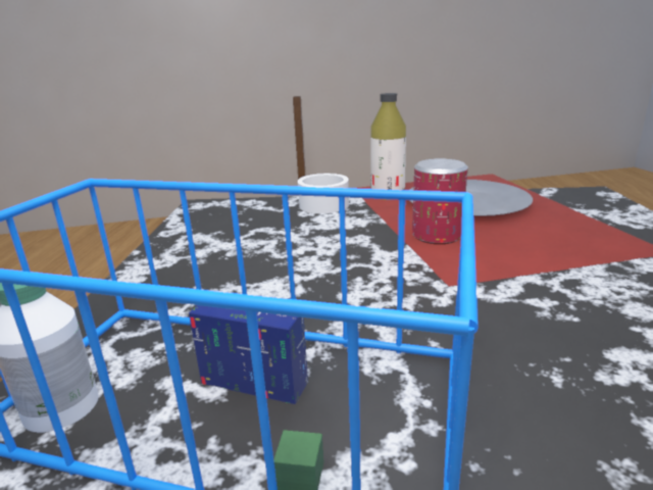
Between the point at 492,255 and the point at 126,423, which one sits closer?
the point at 126,423

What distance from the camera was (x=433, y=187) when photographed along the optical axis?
63.6cm

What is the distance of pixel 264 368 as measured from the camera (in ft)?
1.232

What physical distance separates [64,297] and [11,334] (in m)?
2.069

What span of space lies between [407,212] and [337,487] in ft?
1.822

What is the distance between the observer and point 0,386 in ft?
1.372

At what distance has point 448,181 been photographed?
62.9 cm

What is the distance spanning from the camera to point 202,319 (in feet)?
1.239

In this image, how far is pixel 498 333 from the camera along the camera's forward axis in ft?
1.514

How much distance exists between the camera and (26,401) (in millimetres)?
353

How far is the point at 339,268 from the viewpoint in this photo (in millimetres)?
610

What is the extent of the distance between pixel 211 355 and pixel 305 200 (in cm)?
46.8

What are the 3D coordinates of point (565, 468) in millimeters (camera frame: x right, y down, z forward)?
(162, 151, 314)

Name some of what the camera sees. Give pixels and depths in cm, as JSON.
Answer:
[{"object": "box", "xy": [233, 351], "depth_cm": 38.0}, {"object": "cube", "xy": [299, 460], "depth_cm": 29.5}, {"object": "can", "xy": [438, 214], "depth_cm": 64.8}]

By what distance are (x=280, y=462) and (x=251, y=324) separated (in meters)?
0.120

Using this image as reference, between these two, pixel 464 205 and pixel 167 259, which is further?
pixel 167 259

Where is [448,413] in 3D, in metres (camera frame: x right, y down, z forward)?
(0.093, 0.129, 0.354)

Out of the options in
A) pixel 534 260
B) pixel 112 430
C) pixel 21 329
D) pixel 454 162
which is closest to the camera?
pixel 21 329
